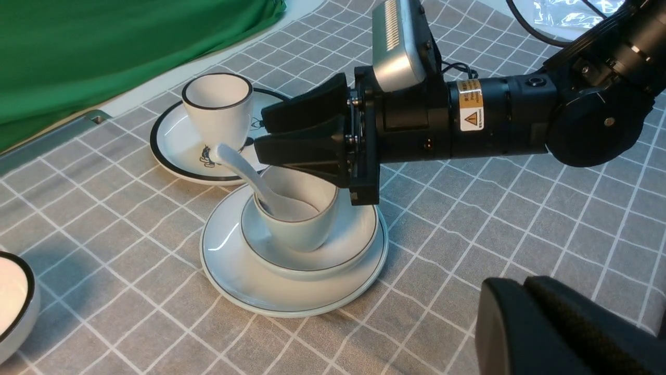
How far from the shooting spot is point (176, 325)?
1.343ft

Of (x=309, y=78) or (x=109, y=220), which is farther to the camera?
(x=309, y=78)

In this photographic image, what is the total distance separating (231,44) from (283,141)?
1.666ft

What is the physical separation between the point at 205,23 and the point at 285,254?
1.540 ft

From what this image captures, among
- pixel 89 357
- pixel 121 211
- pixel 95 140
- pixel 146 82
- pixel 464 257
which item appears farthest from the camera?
pixel 146 82

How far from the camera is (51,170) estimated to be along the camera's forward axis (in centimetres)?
54.9

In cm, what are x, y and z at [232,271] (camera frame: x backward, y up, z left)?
(-43.6, -7.3, 9.5)

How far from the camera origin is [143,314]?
417mm

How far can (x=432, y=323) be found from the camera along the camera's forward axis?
41.5cm

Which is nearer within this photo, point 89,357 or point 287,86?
point 89,357

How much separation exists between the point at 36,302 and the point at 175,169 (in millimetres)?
195

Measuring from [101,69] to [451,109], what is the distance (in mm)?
516

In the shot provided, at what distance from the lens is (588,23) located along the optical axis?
862 millimetres

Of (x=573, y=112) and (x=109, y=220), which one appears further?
(x=109, y=220)

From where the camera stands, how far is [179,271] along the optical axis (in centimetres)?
44.9

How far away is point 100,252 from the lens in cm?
46.5

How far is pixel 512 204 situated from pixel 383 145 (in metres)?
0.26

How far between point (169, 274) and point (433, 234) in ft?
0.87

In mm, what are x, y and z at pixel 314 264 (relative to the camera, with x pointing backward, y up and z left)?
(-449, -68, 19)

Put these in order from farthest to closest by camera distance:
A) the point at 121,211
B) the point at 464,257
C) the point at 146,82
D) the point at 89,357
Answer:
the point at 146,82 > the point at 121,211 > the point at 464,257 > the point at 89,357

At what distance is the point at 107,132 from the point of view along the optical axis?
0.60 meters

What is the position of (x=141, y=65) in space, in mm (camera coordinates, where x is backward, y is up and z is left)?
(-681, 185, 278)

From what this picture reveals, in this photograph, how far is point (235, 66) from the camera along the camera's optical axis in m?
0.73
